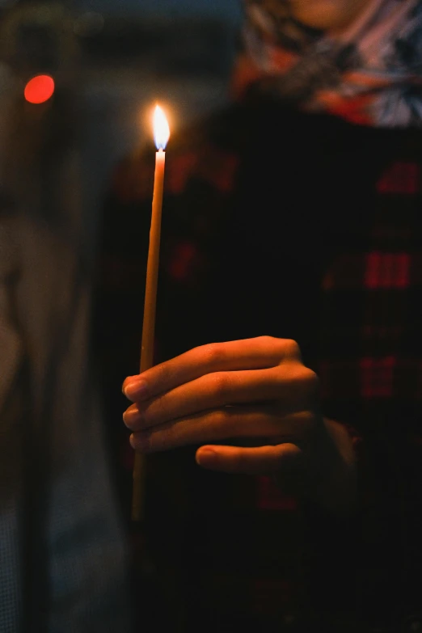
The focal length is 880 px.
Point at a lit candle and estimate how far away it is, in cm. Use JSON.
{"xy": [151, 290], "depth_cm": 41.6}
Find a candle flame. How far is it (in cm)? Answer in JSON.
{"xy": [160, 128], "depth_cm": 44.7}
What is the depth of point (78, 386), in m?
0.580
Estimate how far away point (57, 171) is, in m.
0.633
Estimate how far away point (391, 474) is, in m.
0.639
